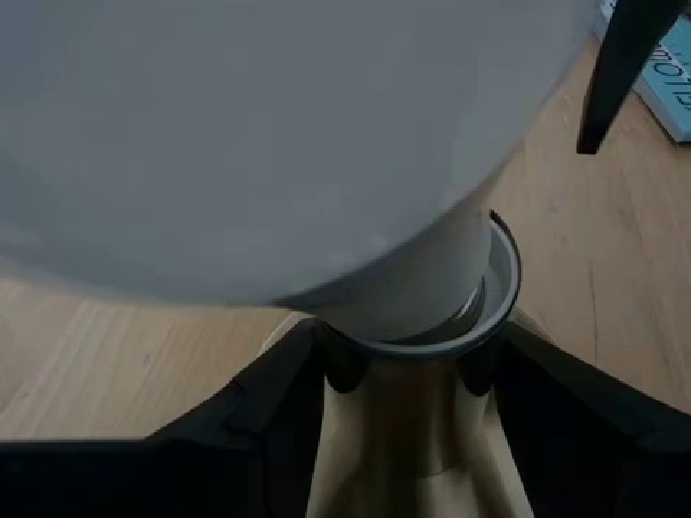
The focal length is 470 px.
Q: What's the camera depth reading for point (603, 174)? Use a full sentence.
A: The depth at point (603, 174) is 207 millimetres.
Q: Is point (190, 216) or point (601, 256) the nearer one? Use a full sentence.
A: Between point (190, 216) and point (601, 256), the one that comes first in depth is point (190, 216).
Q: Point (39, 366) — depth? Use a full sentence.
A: Seen from the camera, point (39, 366) lies at a depth of 174 millimetres.
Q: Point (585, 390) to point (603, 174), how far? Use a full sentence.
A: The distance from point (585, 390) to point (603, 174) is 169 millimetres.
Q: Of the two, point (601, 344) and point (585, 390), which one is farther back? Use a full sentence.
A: Of point (601, 344) and point (585, 390), the camera is farther from point (601, 344).
